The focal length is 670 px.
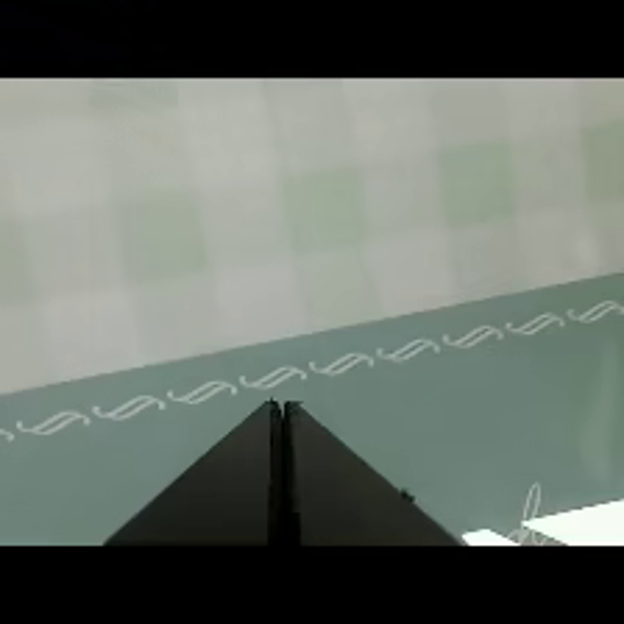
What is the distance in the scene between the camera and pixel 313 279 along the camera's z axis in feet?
1.102

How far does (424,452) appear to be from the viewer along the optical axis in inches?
13.96

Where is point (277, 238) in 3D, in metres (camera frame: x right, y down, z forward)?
(-0.007, -0.042, 0.330)

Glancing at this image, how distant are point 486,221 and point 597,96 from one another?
90 mm

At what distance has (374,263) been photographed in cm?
34.1

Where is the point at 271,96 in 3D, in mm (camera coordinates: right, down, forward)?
(-9, -109, 322)

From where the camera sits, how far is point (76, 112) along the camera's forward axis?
0.306 metres

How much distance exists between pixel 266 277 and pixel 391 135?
0.095 meters

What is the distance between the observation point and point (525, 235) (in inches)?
13.96

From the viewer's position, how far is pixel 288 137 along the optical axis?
12.81 inches

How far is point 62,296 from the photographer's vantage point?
31.4 cm

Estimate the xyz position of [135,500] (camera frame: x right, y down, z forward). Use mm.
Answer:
(-77, 88, 330)

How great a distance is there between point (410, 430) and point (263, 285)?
10.9 centimetres

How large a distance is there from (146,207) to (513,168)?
190mm

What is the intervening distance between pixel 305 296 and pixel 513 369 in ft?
0.398

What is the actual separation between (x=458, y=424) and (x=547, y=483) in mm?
63

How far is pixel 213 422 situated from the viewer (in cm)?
33.3

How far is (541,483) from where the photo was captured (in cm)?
36.8
